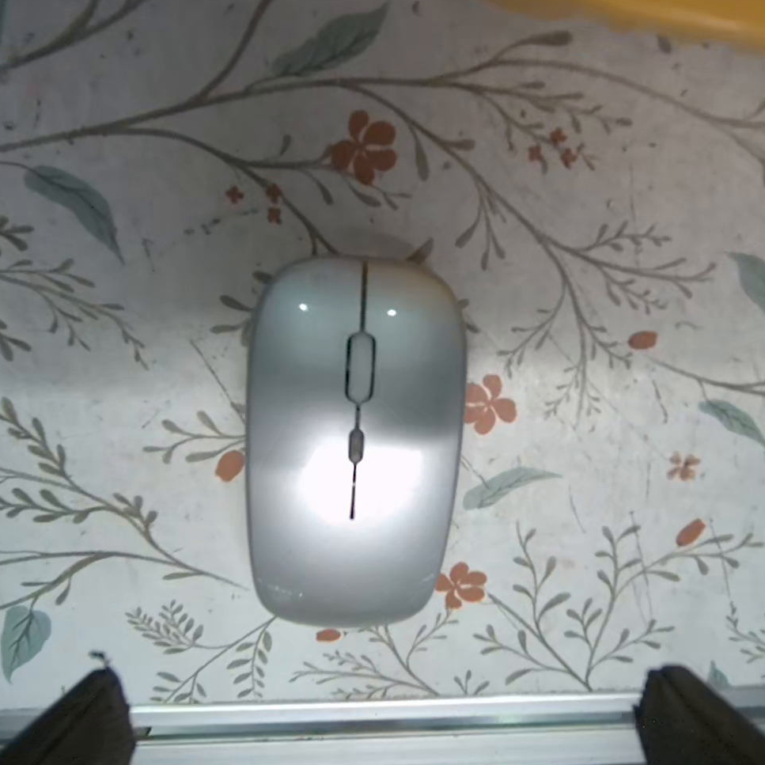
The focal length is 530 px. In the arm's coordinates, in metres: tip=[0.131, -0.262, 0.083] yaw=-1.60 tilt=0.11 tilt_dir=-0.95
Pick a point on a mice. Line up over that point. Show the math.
Mice: pixel (357, 331)
Going straight down, the gripper lands at: (362, 520)
Error right in the picture ≈ 0.000 m
Error up in the picture ≈ 0.047 m
Picture right, in the arm's axes = (cos(yaw), sin(yaw)) = (cos(-1.60), sin(-1.60)) = (-0.029, -1.000)
Picture up, in the arm's axes = (-sin(yaw), cos(yaw)) = (1.000, -0.029)
Move = error right × picture right + error up × picture up = 0.000 × (-0.029, -1.000) + 0.047 × (1.000, -0.029) = (0.047, -0.001) m
Goal = tip + move = (0.131, -0.262) + (0.047, -0.001) = (0.178, -0.263) m
Length of the move = √(0.047² + (-0.001)²) = 0.047 m
Lined up already (within 0.02 m)? 0.047 ≥ 0.02, so no
